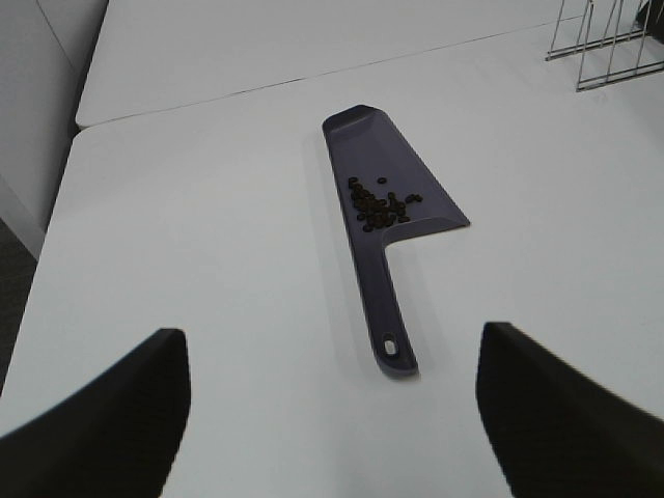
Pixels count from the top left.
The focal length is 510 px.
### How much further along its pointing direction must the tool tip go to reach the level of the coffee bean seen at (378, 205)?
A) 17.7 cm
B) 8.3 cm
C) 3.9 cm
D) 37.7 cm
D)

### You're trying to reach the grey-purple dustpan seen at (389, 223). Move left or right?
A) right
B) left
A)

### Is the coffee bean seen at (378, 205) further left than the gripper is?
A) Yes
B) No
B)

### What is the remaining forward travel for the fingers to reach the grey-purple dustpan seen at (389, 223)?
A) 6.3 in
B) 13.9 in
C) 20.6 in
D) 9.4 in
B)

